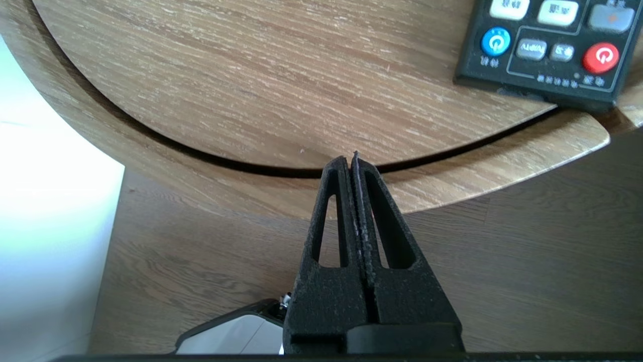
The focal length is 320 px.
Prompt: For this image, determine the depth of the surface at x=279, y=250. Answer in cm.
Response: 69.6

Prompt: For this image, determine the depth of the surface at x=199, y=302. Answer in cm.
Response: 74.1

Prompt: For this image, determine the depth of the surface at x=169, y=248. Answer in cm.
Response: 76.7

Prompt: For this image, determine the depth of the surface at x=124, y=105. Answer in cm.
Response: 19.2

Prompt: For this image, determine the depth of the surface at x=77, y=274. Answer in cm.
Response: 74.5

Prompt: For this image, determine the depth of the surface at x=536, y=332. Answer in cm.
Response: 59.2

